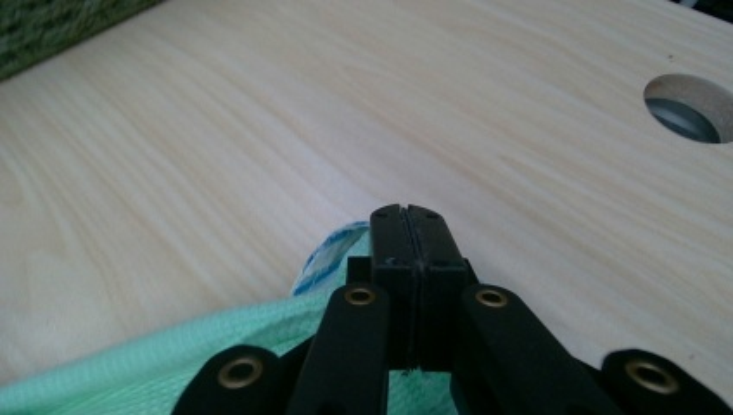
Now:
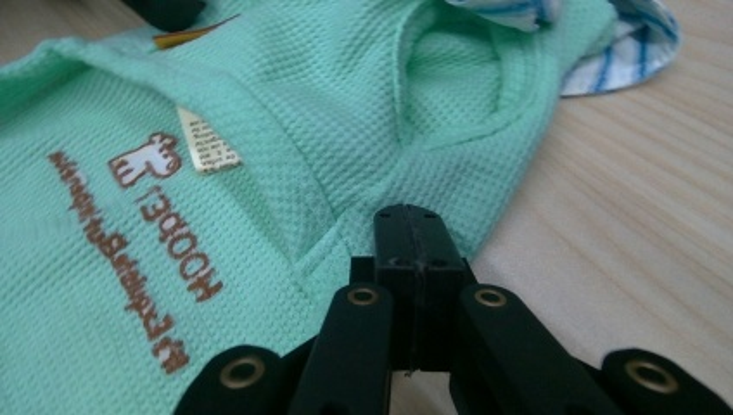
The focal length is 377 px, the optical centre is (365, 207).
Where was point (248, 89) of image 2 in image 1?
out of view
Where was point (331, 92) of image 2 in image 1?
out of view
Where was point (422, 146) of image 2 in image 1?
out of view
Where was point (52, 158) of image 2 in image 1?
out of view
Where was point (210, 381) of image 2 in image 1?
on the gripper
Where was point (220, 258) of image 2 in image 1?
out of view
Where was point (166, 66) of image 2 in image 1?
out of view
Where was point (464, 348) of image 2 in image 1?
on the gripper
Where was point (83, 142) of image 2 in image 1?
out of view
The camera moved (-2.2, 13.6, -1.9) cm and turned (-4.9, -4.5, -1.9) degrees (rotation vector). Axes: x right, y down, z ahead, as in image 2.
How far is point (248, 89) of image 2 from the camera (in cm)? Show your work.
Match in image 1: out of view, so can't triangulate
Estimated depth ≈ 10.6 cm
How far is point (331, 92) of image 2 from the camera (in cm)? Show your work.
Match in image 1: out of view, so can't triangulate
Estimated depth ≈ 11.3 cm
